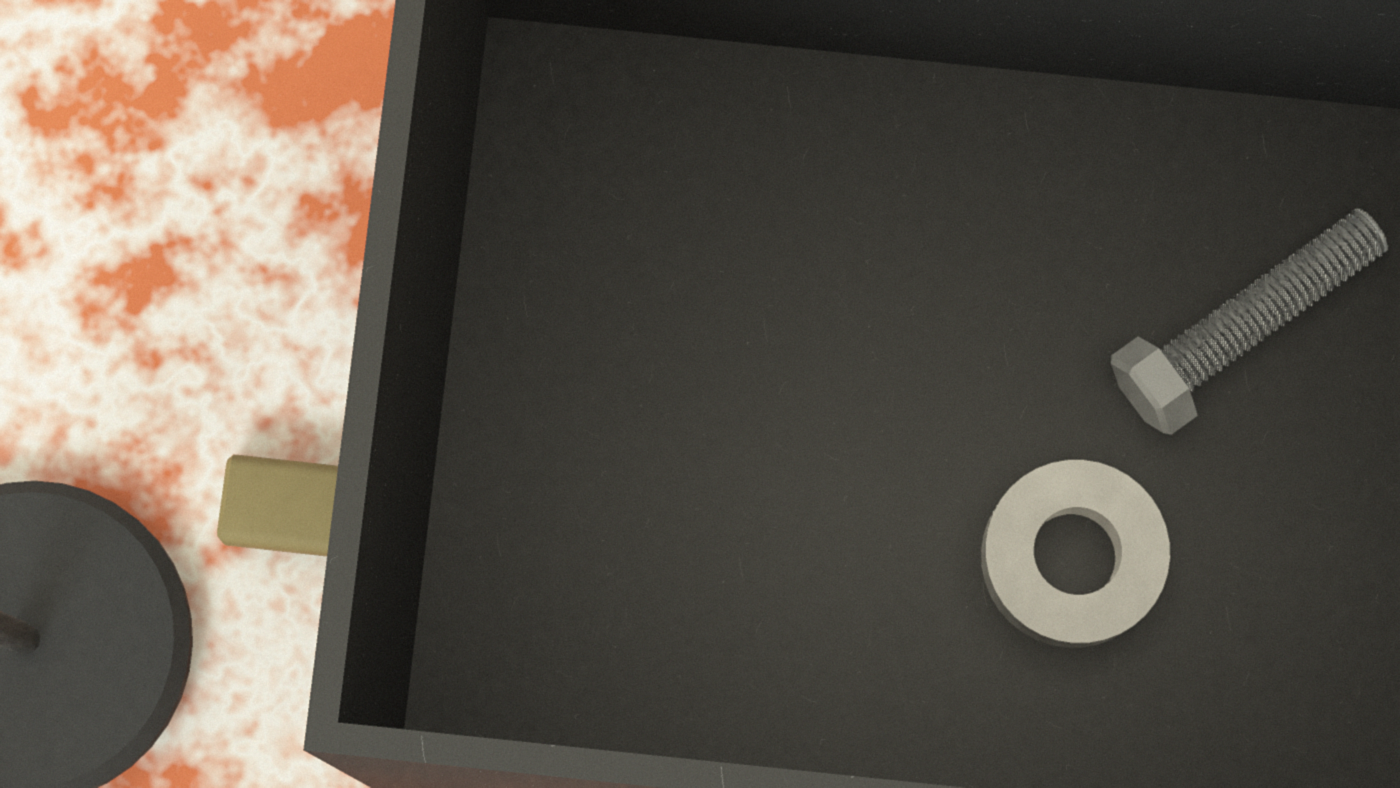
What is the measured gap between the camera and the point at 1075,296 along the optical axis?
1.22 metres

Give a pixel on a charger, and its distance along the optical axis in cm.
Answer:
(277,505), 119.4 cm

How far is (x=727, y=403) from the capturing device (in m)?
1.22

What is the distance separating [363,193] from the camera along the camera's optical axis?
123.3cm

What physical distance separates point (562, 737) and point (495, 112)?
9.24 inches

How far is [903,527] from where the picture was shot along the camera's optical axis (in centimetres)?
121.0

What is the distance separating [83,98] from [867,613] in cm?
35.1

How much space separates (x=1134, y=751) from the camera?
1.20 meters

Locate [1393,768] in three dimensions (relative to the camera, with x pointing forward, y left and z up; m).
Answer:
(1.195, -0.251, -0.136)

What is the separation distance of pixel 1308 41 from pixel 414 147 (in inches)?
13.20

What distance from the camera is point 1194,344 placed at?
3.928 ft

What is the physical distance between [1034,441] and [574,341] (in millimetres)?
174

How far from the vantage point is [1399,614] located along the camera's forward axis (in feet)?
3.95

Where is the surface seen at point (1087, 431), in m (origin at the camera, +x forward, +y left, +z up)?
(1.216, -0.143, -0.014)

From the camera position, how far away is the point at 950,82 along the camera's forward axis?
1238mm
